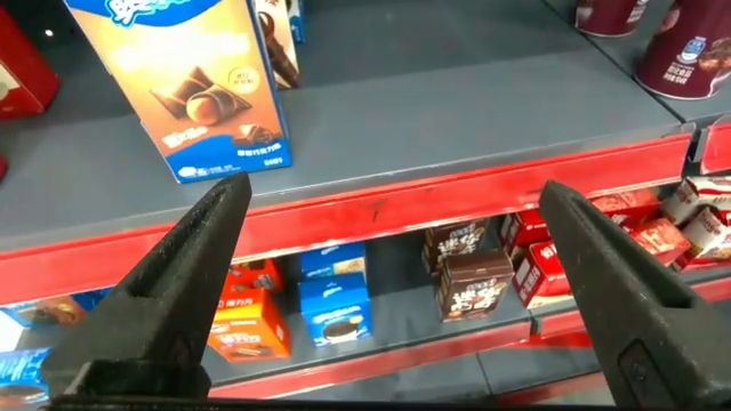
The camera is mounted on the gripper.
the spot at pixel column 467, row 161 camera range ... 29 centimeters
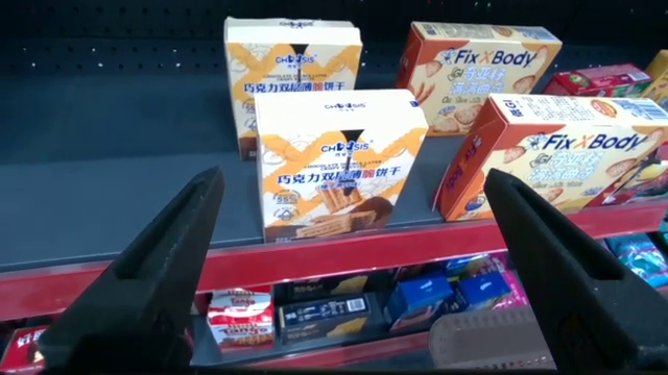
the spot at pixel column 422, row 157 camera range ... 43 centimeters
